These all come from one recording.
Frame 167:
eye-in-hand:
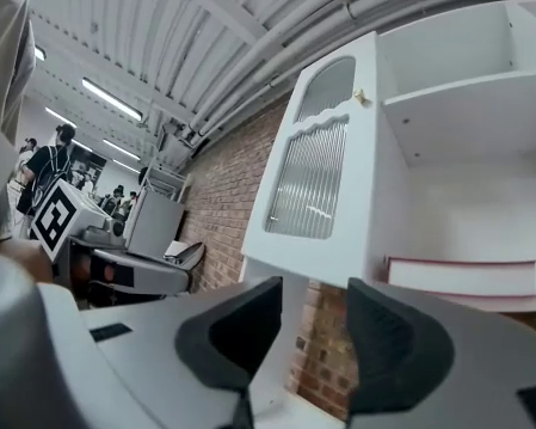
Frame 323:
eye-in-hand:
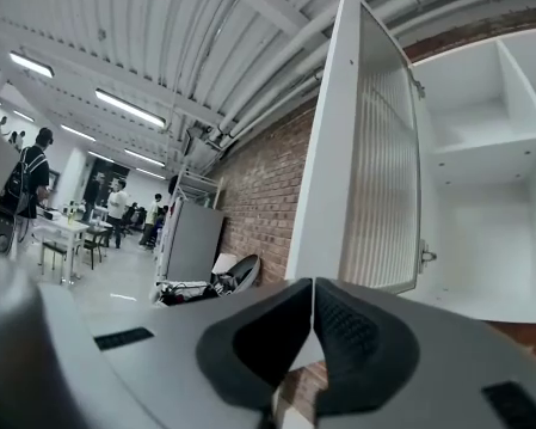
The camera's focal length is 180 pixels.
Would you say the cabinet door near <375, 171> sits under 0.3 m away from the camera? Yes.
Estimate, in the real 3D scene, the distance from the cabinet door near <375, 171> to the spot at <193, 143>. The 3D distance between the cabinet door near <375, 171> and the spot at <193, 143> comes to 3.629 m.
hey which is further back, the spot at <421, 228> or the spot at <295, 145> For the spot at <421, 228> versus the spot at <295, 145>, the deeper object is the spot at <295, 145>.
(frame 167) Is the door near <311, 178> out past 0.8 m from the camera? No.
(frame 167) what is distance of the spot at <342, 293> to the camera The spot at <342, 293> lies at roughly 0.517 m from the camera.
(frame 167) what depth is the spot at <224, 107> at The spot at <224, 107> sits 1.735 m from the camera.
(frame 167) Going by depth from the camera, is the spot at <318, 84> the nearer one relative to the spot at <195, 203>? Yes.
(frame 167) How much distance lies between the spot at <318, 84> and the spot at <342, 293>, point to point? The distance of the spot at <318, 84> from the spot at <342, 293> is about 0.647 m.
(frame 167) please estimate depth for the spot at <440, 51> Relative to the camera, the spot at <440, 51> sits at a depth of 0.227 m.
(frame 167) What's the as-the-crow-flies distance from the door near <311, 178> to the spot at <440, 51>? As the crow flies, the door near <311, 178> to the spot at <440, 51> is 0.547 m.
